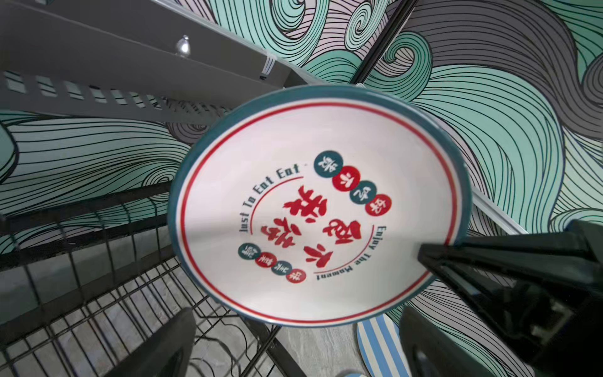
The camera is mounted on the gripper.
Could you check which is nearer to the camera, pixel column 377, row 180 or pixel column 197, row 360?
pixel column 377, row 180

Depth reading at pixel column 520, row 74? Measure in cm.
48.0

camera to pixel column 426, row 339 distance pls
Measure in cm.
7.5

depth of pixel column 402, row 88
Measure in cm.
62.1

Please determine how far apart pixel column 377, row 180 and pixel column 112, row 110 are. Measure in cm.
20.6

Estimate the true distance between pixel column 230, row 136 and pixel column 520, row 74. Measure in cm.
69.4

Does pixel column 230, row 136 appear deeper in the image than pixel column 112, row 110?
No

